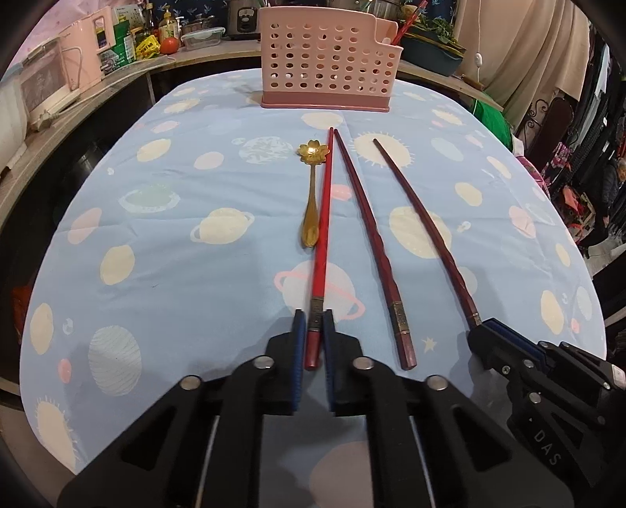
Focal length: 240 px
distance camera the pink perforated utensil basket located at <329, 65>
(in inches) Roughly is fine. ~9 in
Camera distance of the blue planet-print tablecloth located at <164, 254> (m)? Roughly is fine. ~0.14 m
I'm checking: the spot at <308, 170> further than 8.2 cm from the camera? Yes
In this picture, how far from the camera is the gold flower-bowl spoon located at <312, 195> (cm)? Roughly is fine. ~18 cm
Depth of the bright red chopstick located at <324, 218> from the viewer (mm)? ~168 mm
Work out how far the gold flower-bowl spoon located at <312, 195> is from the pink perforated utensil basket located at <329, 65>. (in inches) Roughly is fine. ~8 in
